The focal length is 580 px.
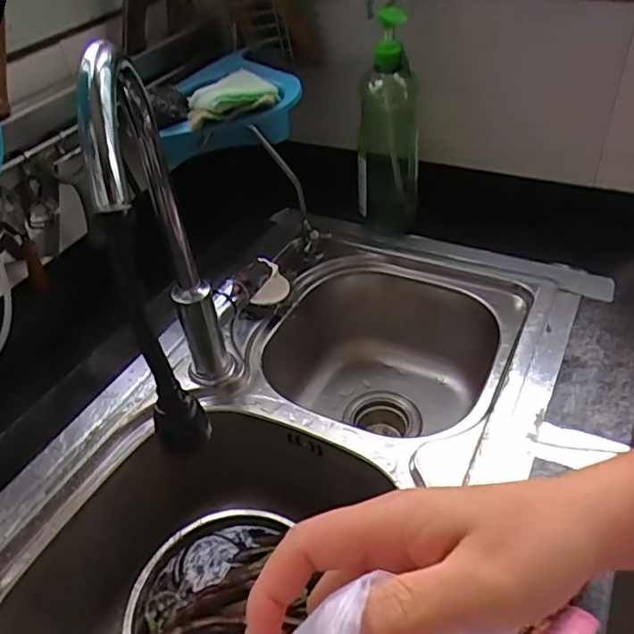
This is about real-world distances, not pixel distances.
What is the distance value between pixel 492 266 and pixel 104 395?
52.3cm

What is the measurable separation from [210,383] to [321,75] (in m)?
0.480

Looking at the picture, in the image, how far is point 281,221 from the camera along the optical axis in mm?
921

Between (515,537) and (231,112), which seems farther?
(231,112)

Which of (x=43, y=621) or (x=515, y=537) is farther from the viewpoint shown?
(x=43, y=621)

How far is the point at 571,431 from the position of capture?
586 millimetres

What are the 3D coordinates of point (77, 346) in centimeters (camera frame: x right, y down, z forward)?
(-31.5, 3.8, 76.8)

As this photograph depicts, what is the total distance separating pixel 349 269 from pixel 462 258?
16.0 cm

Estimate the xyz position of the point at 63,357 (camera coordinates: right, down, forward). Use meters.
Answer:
(-0.332, 0.053, 0.766)

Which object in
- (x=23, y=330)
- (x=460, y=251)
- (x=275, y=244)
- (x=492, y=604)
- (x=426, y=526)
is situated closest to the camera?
(x=492, y=604)

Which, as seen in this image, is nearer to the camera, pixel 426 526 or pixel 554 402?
pixel 426 526

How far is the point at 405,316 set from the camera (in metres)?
0.860

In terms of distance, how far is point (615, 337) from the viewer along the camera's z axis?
2.244 feet

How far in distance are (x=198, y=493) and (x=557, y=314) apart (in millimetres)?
485

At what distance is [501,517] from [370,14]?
27.84 inches

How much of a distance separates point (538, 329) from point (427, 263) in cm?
18.6

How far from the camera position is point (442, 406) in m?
0.848

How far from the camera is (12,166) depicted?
2.165ft

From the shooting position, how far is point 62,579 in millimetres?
602

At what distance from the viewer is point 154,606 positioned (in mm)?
606

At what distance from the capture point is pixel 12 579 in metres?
0.539

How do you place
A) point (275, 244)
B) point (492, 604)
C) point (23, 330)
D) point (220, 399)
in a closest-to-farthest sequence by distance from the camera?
1. point (492, 604)
2. point (220, 399)
3. point (23, 330)
4. point (275, 244)

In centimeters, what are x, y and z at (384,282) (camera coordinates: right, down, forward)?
(9.8, -5.0, 84.5)
